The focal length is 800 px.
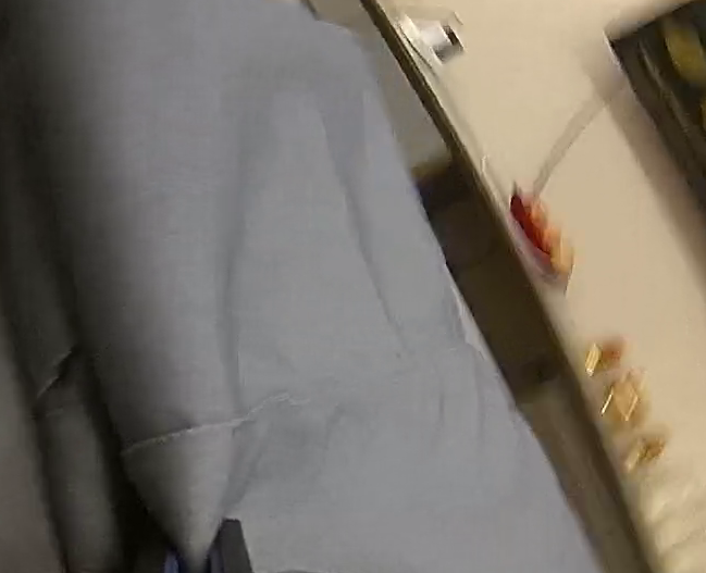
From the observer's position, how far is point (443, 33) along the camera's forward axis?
1.938 m

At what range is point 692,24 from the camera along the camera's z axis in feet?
5.580

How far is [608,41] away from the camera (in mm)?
1887

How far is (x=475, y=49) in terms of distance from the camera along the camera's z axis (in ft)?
6.548

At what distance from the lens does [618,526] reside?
5.027ft

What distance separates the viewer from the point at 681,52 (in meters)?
1.714

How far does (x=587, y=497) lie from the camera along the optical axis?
1.528 m

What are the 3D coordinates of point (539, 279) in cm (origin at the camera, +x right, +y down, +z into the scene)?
(39.2, -1.9, 170.0)

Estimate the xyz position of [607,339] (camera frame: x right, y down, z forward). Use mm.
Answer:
(613, 114, 1901)

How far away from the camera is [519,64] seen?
6.433 feet

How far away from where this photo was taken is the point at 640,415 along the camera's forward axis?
184.6cm
